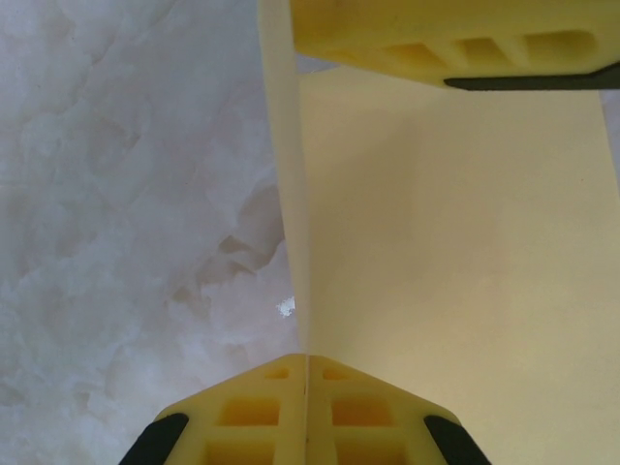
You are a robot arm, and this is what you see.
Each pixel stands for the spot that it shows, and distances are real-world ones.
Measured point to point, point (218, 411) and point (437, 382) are 100 mm apart.
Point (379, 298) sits 144 mm from the camera.
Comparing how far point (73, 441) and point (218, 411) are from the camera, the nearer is point (218, 411).
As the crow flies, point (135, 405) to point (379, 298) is 142 mm.
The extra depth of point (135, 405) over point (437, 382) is 56 mm.
